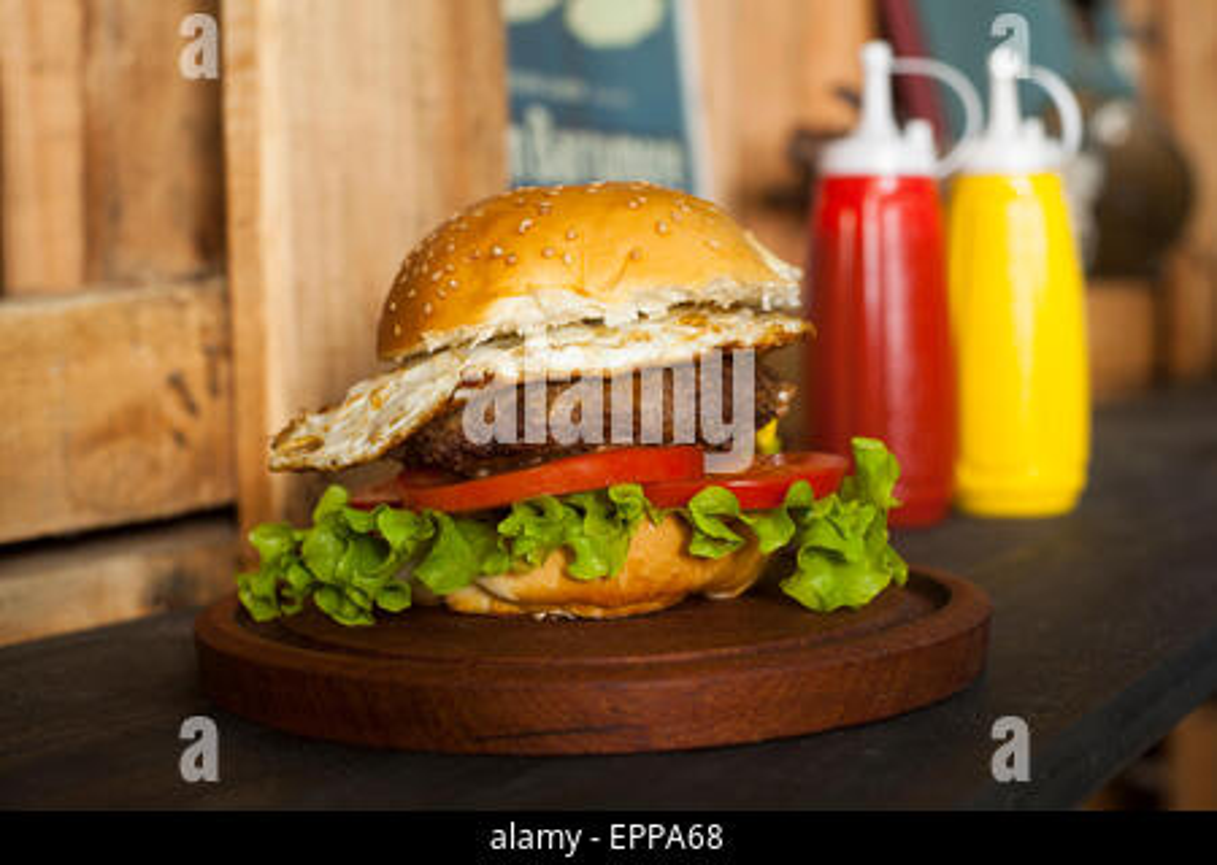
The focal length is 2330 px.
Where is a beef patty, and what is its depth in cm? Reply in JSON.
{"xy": [593, 433], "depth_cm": 62.9}
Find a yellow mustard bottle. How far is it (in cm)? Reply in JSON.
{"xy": [1020, 314], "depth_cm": 87.8}
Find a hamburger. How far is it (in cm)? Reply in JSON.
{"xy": [574, 428], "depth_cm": 62.8}
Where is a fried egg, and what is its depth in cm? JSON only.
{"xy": [509, 363], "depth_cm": 61.6}
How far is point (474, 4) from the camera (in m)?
0.831
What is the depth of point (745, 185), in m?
1.138
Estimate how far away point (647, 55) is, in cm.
102.4
